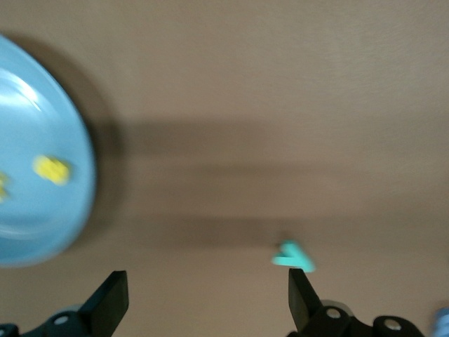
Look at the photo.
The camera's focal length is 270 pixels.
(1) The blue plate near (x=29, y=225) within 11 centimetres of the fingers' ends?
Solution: No.
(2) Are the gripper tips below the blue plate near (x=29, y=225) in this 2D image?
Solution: Yes.
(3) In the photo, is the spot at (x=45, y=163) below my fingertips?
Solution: No.
